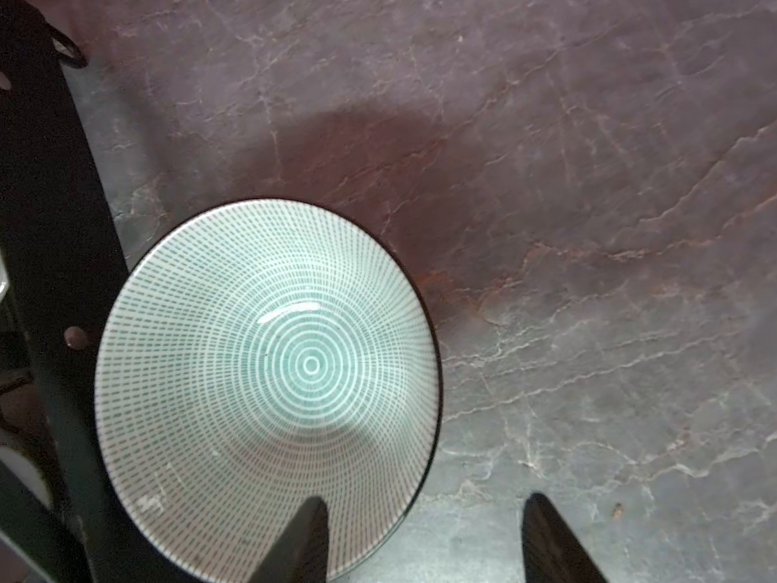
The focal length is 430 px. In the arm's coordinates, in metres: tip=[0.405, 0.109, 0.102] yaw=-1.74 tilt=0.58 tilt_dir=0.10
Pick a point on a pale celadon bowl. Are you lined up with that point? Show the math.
Pale celadon bowl: at (267, 389)
Going straight down, the gripper lands at: (433, 474)
Offset right in the picture ≈ -0.071 m
Offset up in the picture ≈ 0.016 m
Picture right, in the arm's axes = (cos(yaw), sin(yaw)) = (cos(-1.74), sin(-1.74)) = (-0.168, -0.986)
Picture up, in the arm's axes = (-sin(yaw), cos(yaw)) = (0.986, -0.168)
Move = offset right × picture right + offset up × picture up = -0.071 × (-0.168, -0.986) + 0.016 × (0.986, -0.168) = (0.028, 0.067) m
New position = tip + move = (0.405, 0.109) + (0.028, 0.067) = (0.433, 0.176) m
Distance to move = √(0.028² + 0.067²) = 0.073 m
Lined up (within 0.02 m)? 0.073 ≥ 0.02, so no
